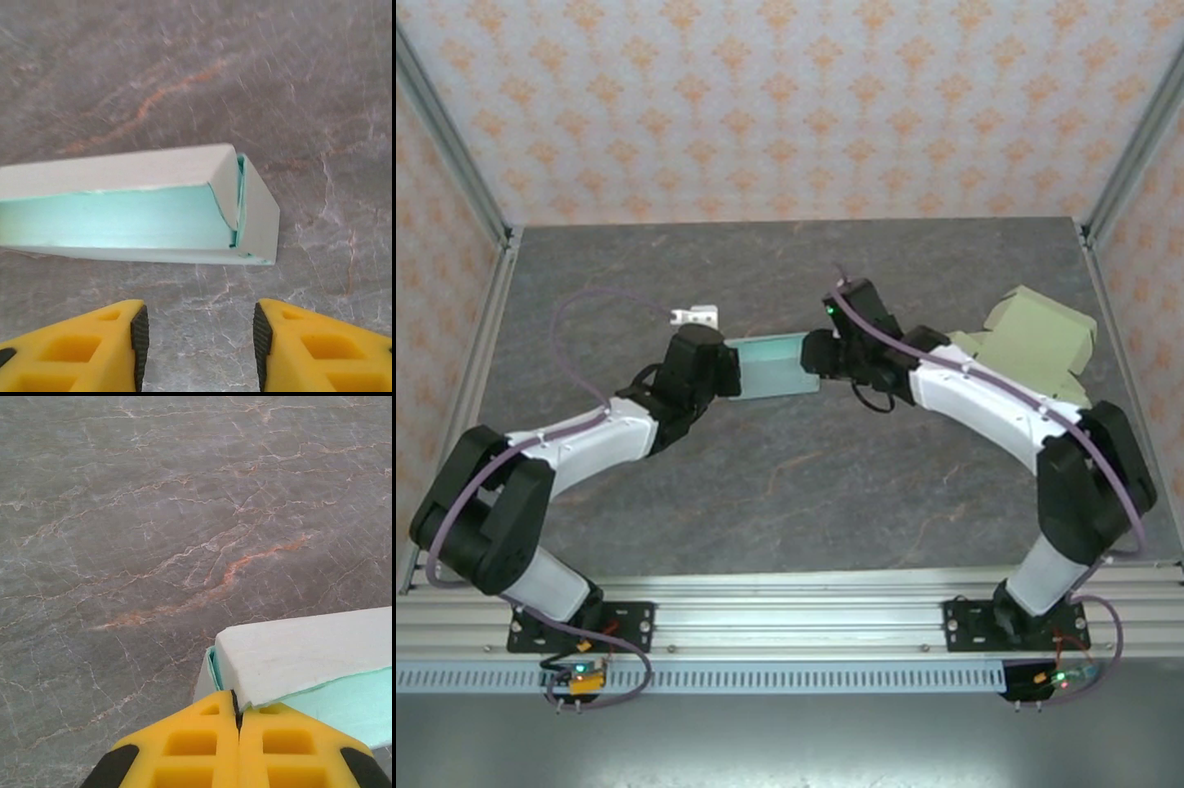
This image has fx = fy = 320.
Prompt: vertical offset of the box at (345, 649) from the tool axis in the end effector's frame (cm)?
Response: up: 1.4

Prompt: In order to align with the box at (345, 649), should the arm translate left or right?
Response: right

